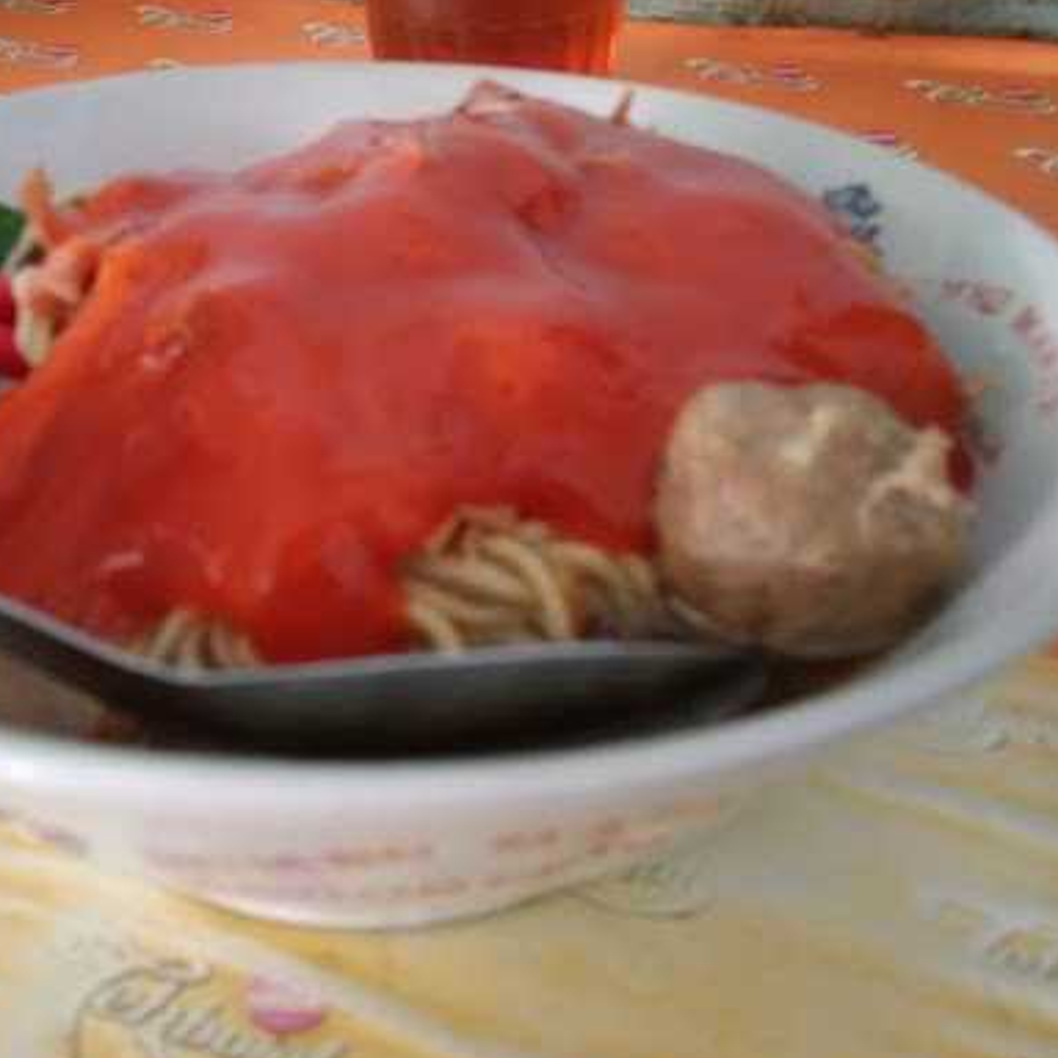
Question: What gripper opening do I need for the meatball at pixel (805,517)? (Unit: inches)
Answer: 1.7 inches.

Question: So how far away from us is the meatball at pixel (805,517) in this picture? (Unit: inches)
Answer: 13.8 inches.

